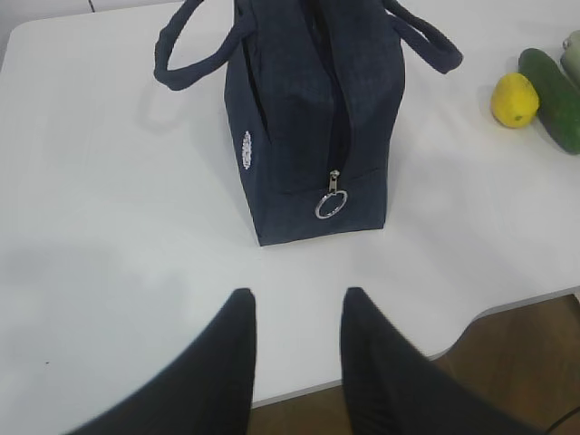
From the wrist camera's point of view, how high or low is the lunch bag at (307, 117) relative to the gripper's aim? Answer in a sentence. In the eye-in-hand camera, the up/down gap between the gripper's aim and the lunch bag is 0.8 inches up.
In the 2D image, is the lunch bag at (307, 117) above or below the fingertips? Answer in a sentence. In the 2D image, the lunch bag at (307, 117) is above the fingertips.
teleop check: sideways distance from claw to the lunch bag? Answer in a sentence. To line the gripper up with the lunch bag, it needs to move 0.3 inches to the right.
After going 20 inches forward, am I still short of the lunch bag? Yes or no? No
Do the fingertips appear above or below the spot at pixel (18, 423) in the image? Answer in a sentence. In the image, the fingertips are above the spot at pixel (18, 423).
